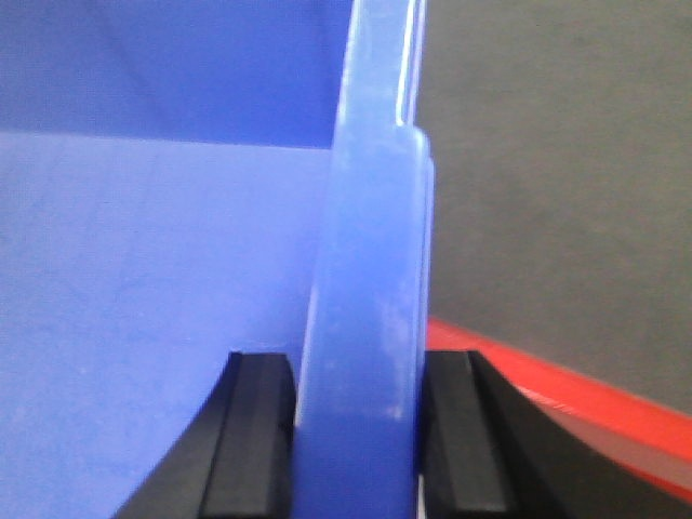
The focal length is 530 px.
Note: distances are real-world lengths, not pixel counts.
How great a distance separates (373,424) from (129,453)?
0.222 m

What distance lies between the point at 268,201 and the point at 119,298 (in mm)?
92

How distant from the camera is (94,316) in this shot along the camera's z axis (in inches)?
10.64

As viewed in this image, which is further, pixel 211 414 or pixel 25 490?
pixel 25 490

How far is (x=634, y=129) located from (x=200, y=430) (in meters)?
0.604

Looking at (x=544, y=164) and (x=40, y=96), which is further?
(x=544, y=164)

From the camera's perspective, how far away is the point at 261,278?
28.9cm

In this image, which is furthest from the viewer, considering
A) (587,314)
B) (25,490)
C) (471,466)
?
(587,314)

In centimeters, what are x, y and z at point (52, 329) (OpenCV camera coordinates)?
(-14.7, 4.3, 27.4)

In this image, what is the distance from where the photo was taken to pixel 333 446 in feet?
0.307

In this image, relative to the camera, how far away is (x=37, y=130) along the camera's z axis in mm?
345

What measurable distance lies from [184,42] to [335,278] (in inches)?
7.97

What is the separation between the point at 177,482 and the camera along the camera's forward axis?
0.243 ft

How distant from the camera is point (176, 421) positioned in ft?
0.905

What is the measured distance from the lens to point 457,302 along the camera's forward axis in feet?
1.555

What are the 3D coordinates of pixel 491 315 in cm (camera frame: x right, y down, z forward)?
(12.8, 6.1, 46.5)

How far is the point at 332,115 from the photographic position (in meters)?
0.315

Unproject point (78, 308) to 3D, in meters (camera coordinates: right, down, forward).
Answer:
(-0.135, 0.033, 0.274)

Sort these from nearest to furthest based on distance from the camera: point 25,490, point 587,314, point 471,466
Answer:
point 471,466 < point 25,490 < point 587,314

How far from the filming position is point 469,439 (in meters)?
0.086

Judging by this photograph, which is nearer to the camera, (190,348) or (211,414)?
(211,414)

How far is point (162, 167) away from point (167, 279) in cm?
6.3

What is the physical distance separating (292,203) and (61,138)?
0.154 meters
